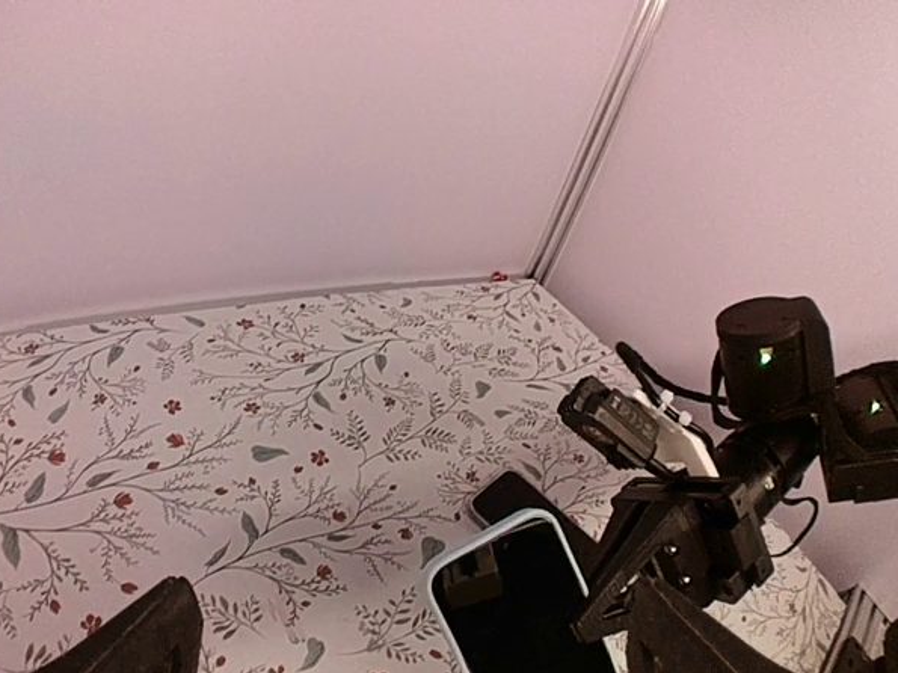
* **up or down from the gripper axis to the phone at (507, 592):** down
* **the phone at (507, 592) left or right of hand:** right
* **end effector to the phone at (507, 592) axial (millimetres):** 89
